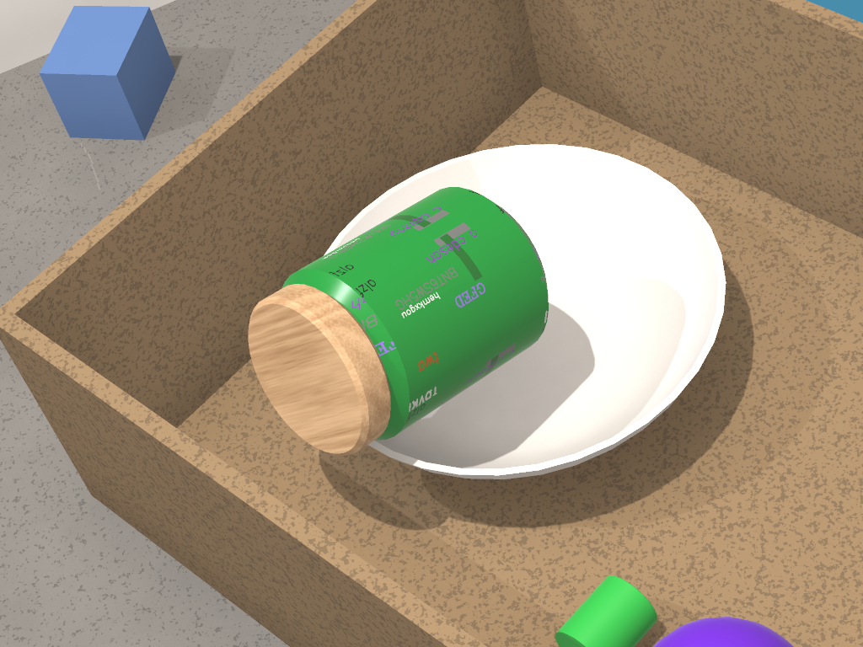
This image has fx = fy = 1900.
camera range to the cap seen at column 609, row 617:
69.4 centimetres
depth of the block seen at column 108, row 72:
92.0 centimetres
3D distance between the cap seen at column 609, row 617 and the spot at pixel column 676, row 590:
4.1 centimetres
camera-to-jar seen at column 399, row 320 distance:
69.8 centimetres
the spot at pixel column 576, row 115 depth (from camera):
89.8 centimetres
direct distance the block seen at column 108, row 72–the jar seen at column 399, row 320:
29.1 centimetres
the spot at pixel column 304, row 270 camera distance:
71.7 centimetres
